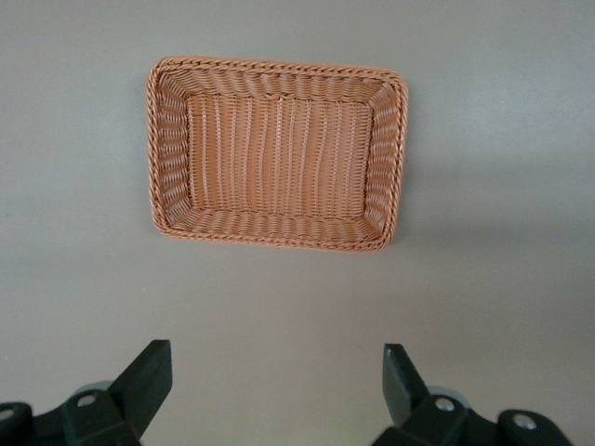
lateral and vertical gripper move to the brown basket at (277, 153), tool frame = 2.5cm left; 13.9cm up
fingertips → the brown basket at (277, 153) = 41.9cm
